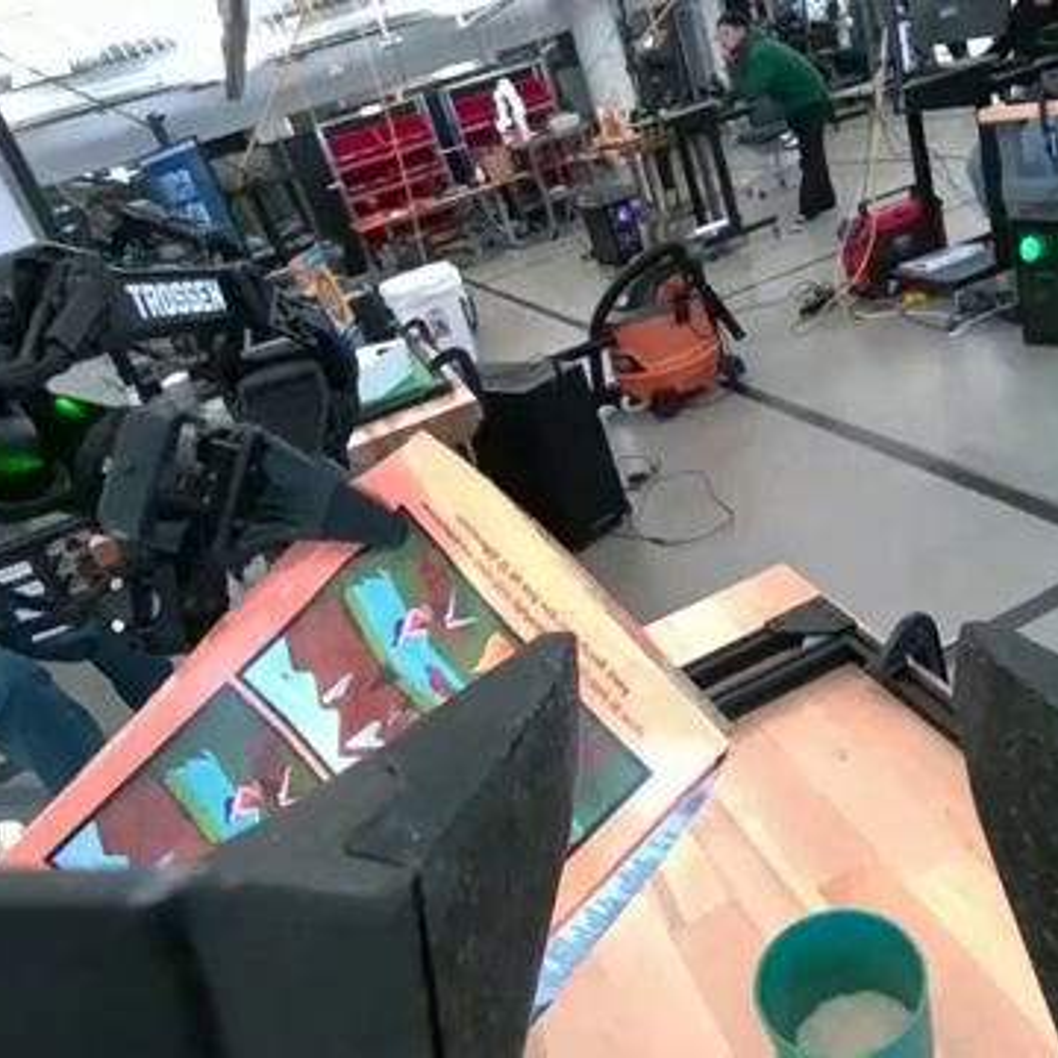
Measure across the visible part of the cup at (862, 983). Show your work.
Physical size ≈ 7.9 cm
Opposite edges: (756, 983), (927, 983)
Size in pixels = 927 - 756 = 171 px
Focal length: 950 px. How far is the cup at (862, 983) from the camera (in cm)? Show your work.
Distance = focal length × physical size / size in pixels = 950 × 7.9 / 171 = 43.9 cm
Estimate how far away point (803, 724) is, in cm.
74.7
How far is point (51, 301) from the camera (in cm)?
44.1
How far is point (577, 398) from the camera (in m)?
3.266
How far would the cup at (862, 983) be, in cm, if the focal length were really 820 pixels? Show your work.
Distance = focal length × physical size / size in pixels = 820 × 7.9 / 171 = 37.9 cm
